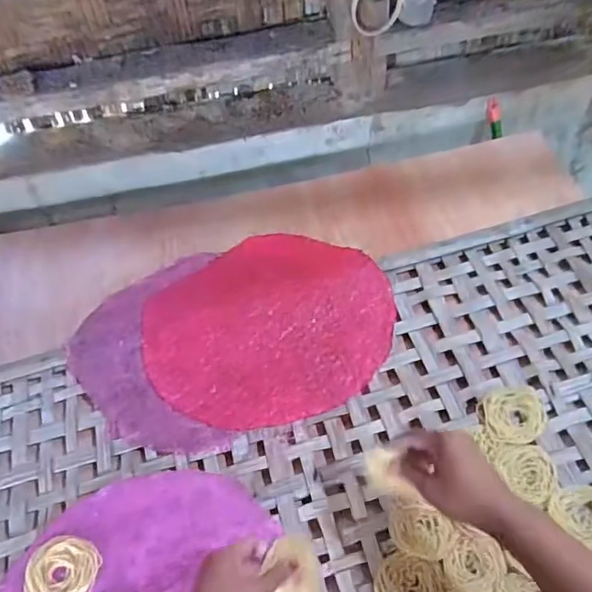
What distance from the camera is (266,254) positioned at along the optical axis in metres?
0.883

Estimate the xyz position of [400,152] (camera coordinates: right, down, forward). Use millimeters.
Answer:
(207, -276, 1107)

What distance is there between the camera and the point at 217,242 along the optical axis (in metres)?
0.926

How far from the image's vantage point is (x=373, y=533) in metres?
0.594

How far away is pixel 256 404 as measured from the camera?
700 millimetres

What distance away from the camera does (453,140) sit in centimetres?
110.4

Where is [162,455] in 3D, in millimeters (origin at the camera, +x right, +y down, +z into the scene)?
(-166, 199, 671)

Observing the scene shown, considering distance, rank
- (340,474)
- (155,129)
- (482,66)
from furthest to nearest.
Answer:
(482,66) > (155,129) > (340,474)

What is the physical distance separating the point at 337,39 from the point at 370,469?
75.7 centimetres

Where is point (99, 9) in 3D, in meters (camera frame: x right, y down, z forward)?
(-0.316, -0.456, 0.947)

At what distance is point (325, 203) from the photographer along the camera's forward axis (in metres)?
0.957

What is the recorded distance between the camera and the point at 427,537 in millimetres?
581

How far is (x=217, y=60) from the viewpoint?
980 mm

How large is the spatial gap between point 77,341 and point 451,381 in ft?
1.700

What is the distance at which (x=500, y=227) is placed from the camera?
883 millimetres

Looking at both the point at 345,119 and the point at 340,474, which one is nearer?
the point at 340,474

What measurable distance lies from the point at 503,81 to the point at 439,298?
0.654 metres

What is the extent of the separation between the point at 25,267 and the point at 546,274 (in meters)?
0.813

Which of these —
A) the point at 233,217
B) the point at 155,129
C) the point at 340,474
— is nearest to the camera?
the point at 340,474

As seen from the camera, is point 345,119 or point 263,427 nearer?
point 263,427

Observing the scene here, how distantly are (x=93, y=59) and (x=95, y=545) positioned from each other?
79.1cm

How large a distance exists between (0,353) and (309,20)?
77.7 cm
